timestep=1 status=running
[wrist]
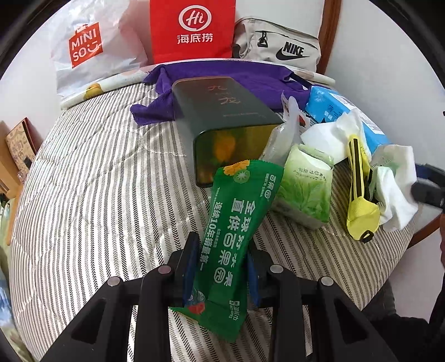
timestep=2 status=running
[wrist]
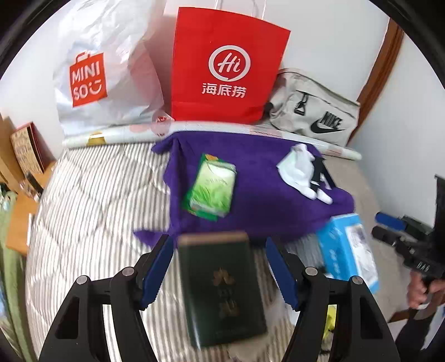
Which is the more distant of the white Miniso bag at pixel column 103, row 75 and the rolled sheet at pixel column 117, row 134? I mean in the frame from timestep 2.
The rolled sheet
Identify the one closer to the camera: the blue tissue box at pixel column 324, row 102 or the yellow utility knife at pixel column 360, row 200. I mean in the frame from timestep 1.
The yellow utility knife
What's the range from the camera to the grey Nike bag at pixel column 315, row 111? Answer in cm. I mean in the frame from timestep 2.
36.2 centimeters
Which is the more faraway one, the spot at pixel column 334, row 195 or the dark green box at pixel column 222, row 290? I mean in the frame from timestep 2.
The spot at pixel column 334, row 195
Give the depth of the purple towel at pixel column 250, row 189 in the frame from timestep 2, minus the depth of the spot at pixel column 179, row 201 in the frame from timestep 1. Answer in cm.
14.4 centimeters
